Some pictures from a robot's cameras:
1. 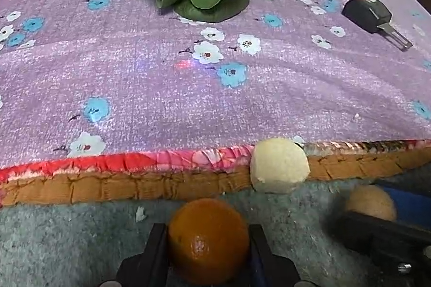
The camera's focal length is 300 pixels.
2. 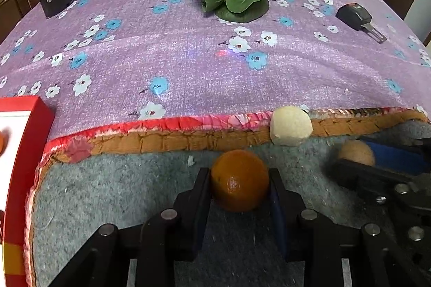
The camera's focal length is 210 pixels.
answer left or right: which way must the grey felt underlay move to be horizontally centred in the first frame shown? right
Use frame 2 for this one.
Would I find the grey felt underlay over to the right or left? left
